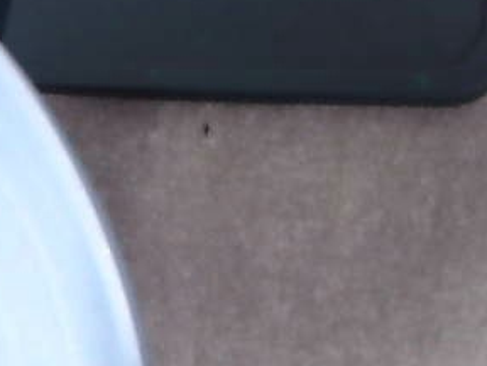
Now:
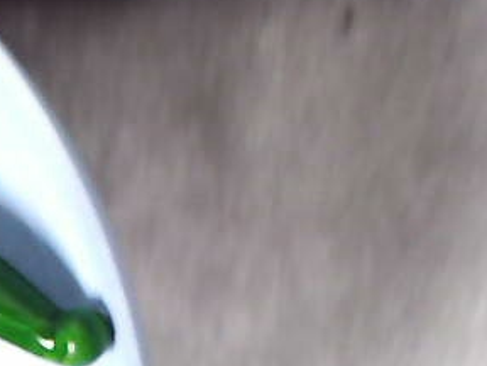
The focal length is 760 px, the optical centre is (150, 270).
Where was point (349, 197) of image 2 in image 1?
[205, 237]
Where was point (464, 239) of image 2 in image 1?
[276, 264]
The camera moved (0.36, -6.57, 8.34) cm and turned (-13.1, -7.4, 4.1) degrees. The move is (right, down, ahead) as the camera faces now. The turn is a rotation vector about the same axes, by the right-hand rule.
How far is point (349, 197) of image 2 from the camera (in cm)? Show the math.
Match in image 1: (205, 237)
Lens distortion: small
Without the rotation = (205, 237) rotated by (13.1, 7.4, -4.1) degrees = (300, 48)
Disparity in y = 48 - 197 = -149 px
Pixels from centre = 48 - 270 = -222 px
Depth = (focal length * move down - pixels from centre * move ahead) / disparity = (760 * (-6.57) - (-222) * 8.34) / (-149) = (-4993.2 - (-1851.48)) / (-149) = -3141.72 / (-149) = 21.1 cm
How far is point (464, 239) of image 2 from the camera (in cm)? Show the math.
Match in image 1: (276, 264)
Lens distortion: small
Without the rotation = (276, 264) rotated by (13.1, 7.4, -4.1) degrees = (378, 70)
Disparity in y = 70 - 239 = -169 px
Pixels from centre = 70 - 270 = -200 px
Depth = (focal length * move down - pixels from centre * move ahead) / disparity = (760 * (-6.57) - (-200) * 8.34) / (-169) = (-4993.2 - (-1668)) / (-169) = -3325.2 / (-169) = 19.7 cm
